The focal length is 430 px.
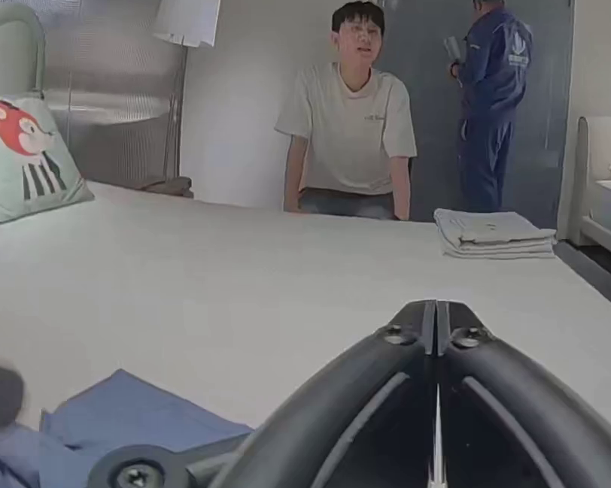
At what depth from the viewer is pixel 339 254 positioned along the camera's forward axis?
1.048m

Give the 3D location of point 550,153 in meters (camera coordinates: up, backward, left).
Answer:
(0.587, -2.589, -1.695)

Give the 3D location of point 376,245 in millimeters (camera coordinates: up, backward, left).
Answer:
(-5, -1127, -185)

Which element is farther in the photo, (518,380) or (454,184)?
(454,184)

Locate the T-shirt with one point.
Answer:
(78,454)

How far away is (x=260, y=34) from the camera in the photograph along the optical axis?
270.7 centimetres

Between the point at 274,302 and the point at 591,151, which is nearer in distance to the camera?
the point at 274,302

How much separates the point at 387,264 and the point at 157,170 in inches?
88.29

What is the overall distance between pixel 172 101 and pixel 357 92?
1.881 metres

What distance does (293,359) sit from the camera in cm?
61.8

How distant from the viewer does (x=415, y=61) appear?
2.577m

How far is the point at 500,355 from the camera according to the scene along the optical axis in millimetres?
83

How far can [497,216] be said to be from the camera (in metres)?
1.254

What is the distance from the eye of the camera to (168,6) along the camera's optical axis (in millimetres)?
2054

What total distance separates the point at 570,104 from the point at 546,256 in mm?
2147

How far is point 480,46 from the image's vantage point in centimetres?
186.5

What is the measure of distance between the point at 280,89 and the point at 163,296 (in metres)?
2.292

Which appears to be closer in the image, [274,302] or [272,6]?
[274,302]
